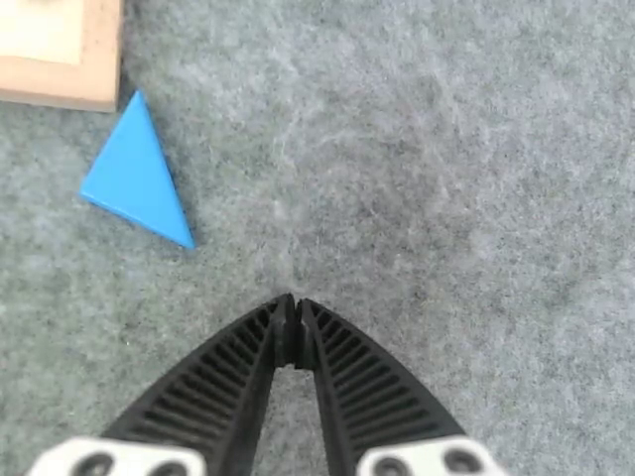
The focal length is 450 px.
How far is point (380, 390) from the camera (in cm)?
9.5
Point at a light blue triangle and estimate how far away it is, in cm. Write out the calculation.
Position in the image: (137, 179)
Endpoints: (84, 197), (168, 168)
Span in pixels = √((168 - 84)² + (197 - 168)²) = 89 px
True span ≈ 2.4 cm
Depth = focal length · true span / span in pixels = 450 · 2.4 / 89 = 12.1 cm
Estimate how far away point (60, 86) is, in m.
0.13
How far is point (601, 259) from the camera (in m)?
0.20
